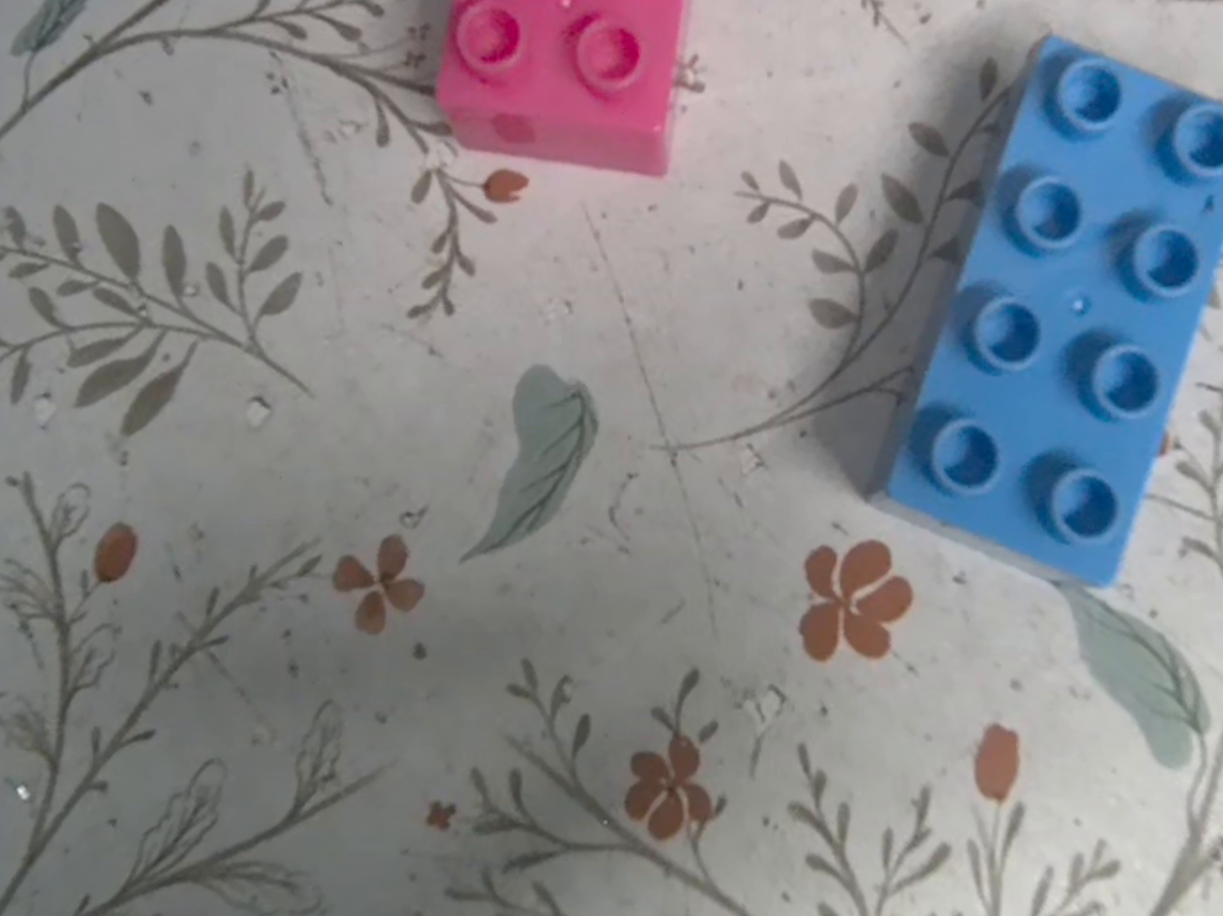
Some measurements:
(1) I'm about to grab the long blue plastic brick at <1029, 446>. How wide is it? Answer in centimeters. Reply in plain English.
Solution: Edge to edge, the long blue plastic brick at <1029, 446> spans 3.1 cm.
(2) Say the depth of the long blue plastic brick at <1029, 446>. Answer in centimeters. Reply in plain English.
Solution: The z-distance from the camera to the long blue plastic brick at <1029, 446> is 15.6 cm.
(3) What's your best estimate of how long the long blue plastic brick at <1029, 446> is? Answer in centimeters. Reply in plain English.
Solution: A ruler laid along the long blue plastic brick at <1029, 446> would read about 6.3 cm.
